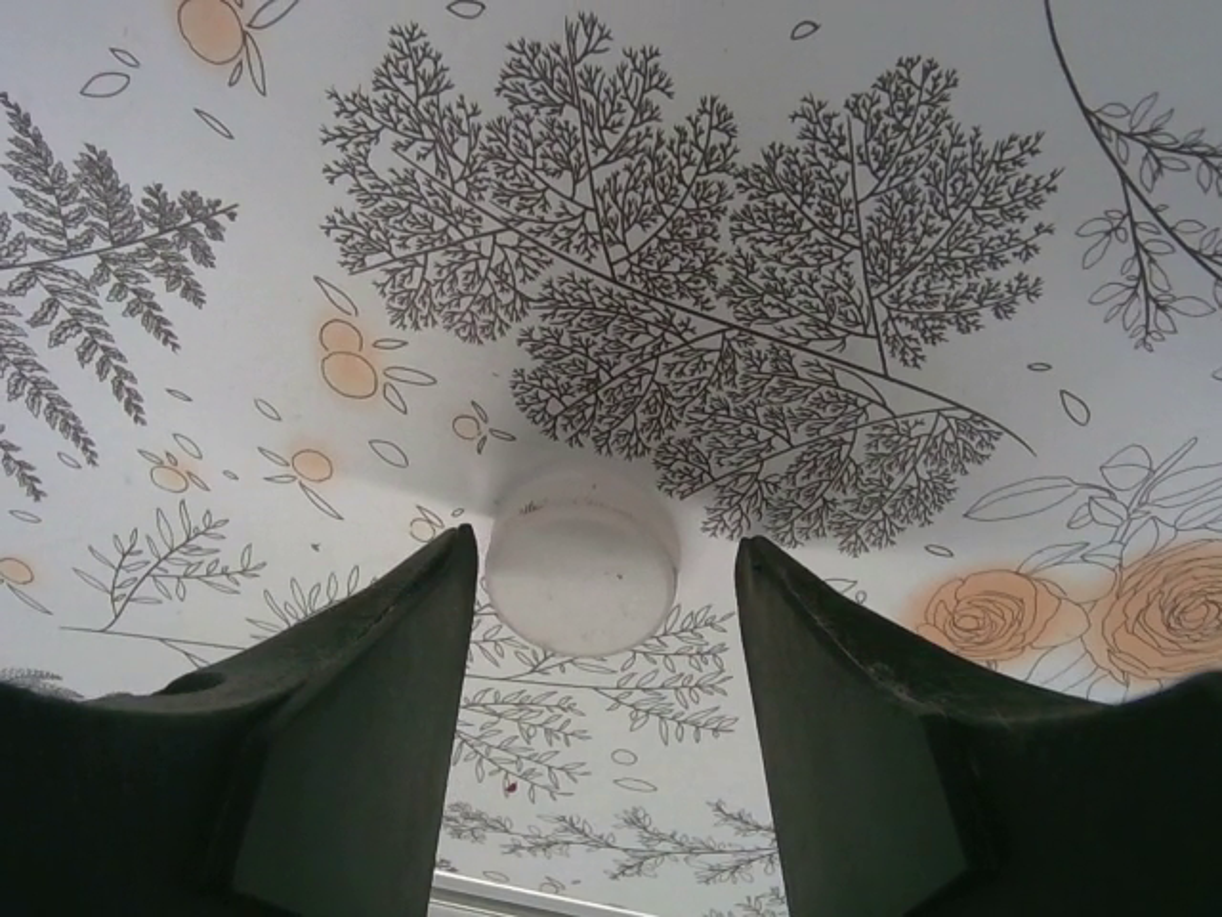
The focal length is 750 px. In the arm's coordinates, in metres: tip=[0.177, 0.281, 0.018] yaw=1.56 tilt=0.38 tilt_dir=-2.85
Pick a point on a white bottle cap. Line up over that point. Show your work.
White bottle cap: pixel (579, 560)
Where the gripper would land: (605, 552)
Gap right in the image ~ -0.004 m
Gap up in the image ~ 0.004 m
Image right, in the arm's axes = (cos(yaw), sin(yaw)) = (cos(1.56), sin(1.56)) = (0.011, 1.000)
Image up, in the arm's axes = (-sin(yaw), cos(yaw)) = (-1.000, 0.011)
Move = gap right * image right + gap up * image up = -0.004 * (0.011, 1.000) + 0.004 * (-1.000, 0.011) = (-0.004, -0.004) m
New position = tip + move = (0.177, 0.281) + (-0.004, -0.004) = (0.173, 0.277) m
Length of the move = sqrt((-0.004)**2 + (-0.004)**2) = 0.006 m
Lined up before the move (within 0.02 m)? 0.006 < 0.02, so yes
